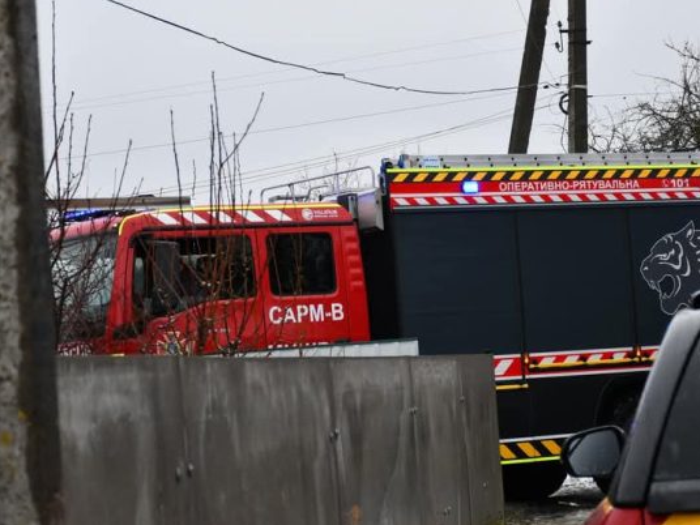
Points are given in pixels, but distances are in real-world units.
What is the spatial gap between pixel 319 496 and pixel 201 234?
16.9 feet

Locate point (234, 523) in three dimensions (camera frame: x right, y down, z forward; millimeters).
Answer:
(-380, 857, 5116)

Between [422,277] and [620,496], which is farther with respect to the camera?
[422,277]

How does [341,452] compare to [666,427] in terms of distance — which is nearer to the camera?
[666,427]

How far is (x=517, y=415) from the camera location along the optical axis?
14.9 m

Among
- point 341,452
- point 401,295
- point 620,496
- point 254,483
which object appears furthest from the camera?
point 401,295

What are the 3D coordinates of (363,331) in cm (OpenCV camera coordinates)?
(12, 60, 1372)

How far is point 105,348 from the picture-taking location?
9.90 m

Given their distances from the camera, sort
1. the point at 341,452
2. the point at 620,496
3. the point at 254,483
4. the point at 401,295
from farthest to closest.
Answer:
the point at 401,295, the point at 341,452, the point at 254,483, the point at 620,496

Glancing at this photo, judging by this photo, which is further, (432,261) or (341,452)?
(432,261)

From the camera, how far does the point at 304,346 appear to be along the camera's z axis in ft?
39.3

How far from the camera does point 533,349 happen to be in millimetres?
15125

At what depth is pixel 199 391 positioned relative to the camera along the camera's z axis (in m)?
4.96

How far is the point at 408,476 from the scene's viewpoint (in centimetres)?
815

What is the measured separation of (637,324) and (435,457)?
272 inches

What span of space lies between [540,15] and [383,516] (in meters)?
16.2

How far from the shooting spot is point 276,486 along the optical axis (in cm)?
570

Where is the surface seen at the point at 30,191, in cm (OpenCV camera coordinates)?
(-56, -13, 275)

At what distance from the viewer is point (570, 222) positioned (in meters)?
15.6

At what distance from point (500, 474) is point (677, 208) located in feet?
16.7

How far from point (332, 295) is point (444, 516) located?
4637 mm

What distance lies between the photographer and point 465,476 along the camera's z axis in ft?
33.4

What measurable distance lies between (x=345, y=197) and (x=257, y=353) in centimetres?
441
